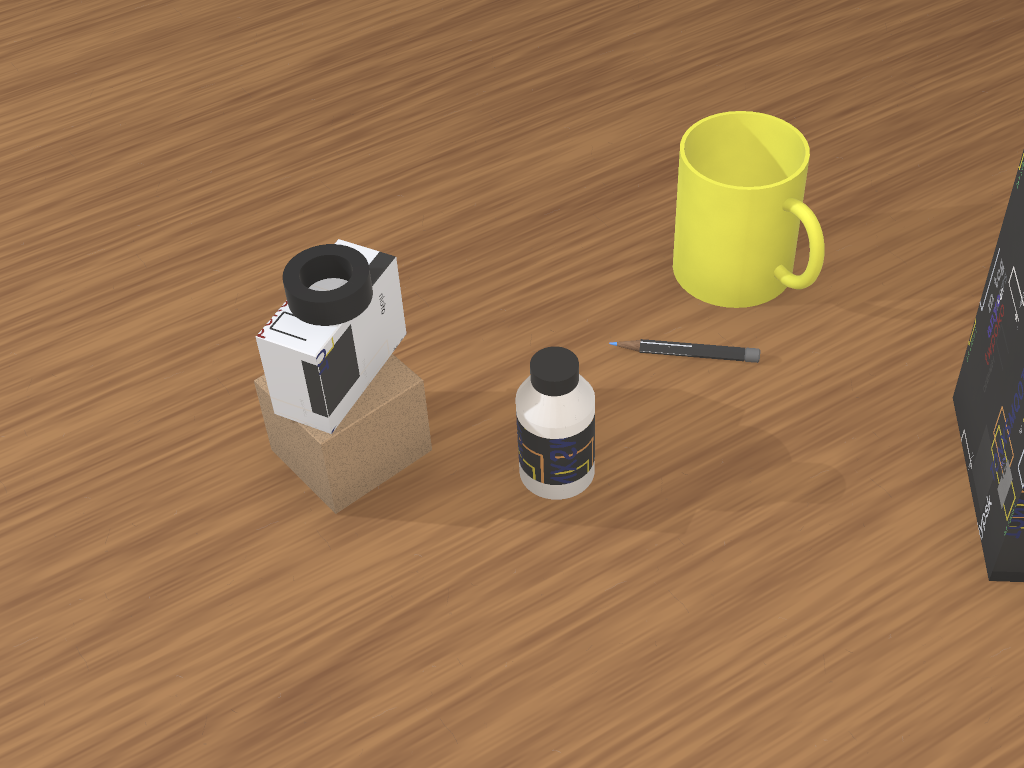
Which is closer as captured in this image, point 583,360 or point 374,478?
point 374,478

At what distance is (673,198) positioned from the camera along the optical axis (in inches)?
43.27

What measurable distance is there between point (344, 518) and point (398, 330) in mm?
127

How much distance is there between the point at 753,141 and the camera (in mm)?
1005

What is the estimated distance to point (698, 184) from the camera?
3.106ft

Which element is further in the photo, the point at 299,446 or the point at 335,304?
the point at 299,446

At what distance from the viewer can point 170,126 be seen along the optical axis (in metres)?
1.193

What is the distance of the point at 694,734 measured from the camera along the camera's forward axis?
77.5 cm

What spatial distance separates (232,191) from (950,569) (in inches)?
24.99

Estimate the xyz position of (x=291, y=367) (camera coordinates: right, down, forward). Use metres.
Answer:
(-0.131, -0.010, 0.815)

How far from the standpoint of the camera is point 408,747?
0.776 meters

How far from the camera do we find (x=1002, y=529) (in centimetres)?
81.0

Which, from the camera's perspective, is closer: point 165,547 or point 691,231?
point 165,547

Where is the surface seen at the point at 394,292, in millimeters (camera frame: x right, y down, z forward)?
(-74, -58, 868)

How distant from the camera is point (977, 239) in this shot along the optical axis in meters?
1.051

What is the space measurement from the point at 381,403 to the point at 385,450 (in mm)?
41

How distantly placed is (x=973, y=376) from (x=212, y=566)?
502mm
